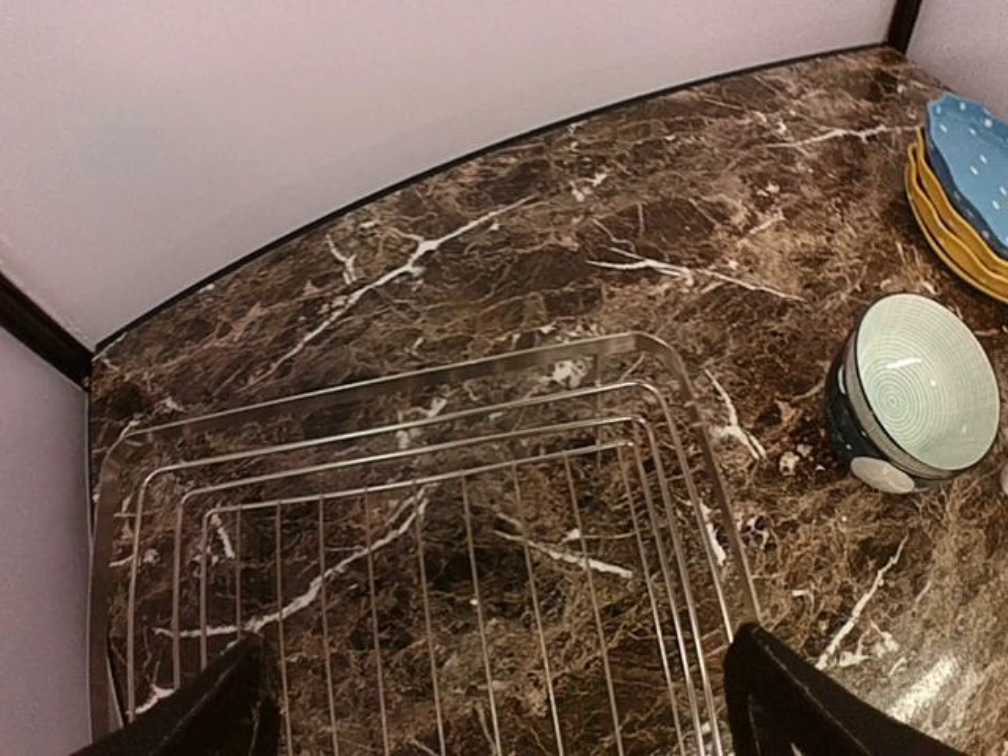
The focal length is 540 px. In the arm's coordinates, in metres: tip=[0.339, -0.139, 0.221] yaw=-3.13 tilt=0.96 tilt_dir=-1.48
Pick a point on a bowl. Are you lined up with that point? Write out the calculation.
Bowl: pixel (911, 397)
Spot straight below the gripper: (548, 668)
Gap right in the image ≈ 0.234 m
Gap up in the image ≈ 0.119 m
Image right, in the arm's axes = (cos(yaw), sin(yaw)) = (cos(-3.13), sin(-3.13)) = (-1.000, -0.012)
Image up, in the arm's axes = (-sin(yaw), cos(yaw)) = (0.012, -1.000)
Move = gap right × image right + gap up × image up = 0.234 × (-1.000, -0.012) + 0.119 × (0.012, -1.000) = (-0.233, -0.122) m
New position = tip + move = (0.339, -0.139) + (-0.233, -0.122) = (0.106, -0.261) m
Length of the move = √((-0.233)² + (-0.122)²) = 0.263 m
Lined up (within 0.02 m)? 0.263 ≥ 0.02, so no
